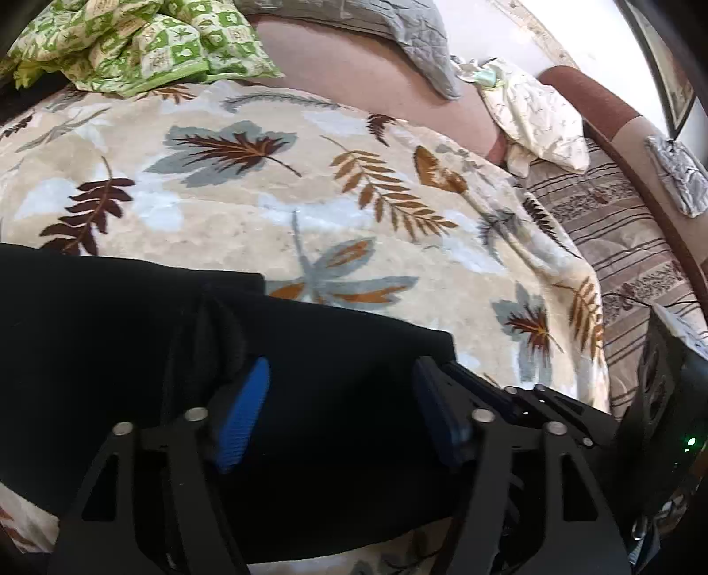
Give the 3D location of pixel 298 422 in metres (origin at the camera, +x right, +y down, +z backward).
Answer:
(-0.020, 0.065, -0.121)

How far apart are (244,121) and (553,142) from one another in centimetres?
71.5

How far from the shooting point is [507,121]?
19.85 inches

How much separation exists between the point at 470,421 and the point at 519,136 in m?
0.754

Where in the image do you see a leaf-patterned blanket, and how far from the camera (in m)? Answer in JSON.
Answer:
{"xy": [275, 212], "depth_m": 0.204}

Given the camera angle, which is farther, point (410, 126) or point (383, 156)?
point (410, 126)

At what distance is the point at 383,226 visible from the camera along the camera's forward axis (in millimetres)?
248

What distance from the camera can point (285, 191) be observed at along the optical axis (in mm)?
222

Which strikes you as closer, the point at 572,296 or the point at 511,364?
the point at 511,364

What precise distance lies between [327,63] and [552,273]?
0.541 meters

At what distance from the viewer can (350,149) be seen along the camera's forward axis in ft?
1.028

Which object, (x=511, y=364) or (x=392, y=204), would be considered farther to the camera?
(x=392, y=204)

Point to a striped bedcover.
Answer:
(620, 230)

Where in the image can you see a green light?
(691, 442)

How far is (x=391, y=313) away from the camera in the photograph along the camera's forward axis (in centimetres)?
19.5

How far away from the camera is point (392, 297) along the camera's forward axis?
0.204m

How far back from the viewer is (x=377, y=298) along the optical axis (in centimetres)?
19.8

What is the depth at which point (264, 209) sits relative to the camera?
20.2 cm

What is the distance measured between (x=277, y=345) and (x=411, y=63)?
1.951ft

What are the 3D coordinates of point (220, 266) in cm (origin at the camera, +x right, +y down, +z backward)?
(-7.6, -1.4, -16.1)
